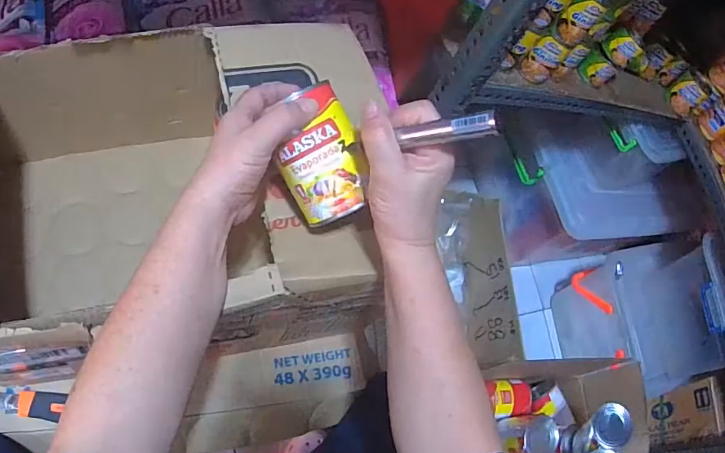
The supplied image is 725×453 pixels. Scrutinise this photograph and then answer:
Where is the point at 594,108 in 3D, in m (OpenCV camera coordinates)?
(0.412, -0.210, 0.791)

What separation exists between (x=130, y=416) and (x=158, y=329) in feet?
0.19

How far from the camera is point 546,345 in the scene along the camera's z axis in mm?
1207

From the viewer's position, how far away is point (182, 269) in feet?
1.03

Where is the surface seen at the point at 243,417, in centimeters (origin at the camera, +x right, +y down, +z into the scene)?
(-12.9, 21.5, 52.2)

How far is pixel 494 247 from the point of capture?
101.0 cm

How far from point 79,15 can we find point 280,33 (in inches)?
10.59

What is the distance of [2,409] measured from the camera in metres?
0.41

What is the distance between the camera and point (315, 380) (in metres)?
0.57

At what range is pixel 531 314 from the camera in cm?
122.7

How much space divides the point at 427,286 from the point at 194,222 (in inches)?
6.88

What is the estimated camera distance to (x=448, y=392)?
34.6 centimetres

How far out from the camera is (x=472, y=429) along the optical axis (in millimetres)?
343

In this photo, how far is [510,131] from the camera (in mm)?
1107

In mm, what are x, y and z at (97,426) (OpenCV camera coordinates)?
(-146, 113, 237)
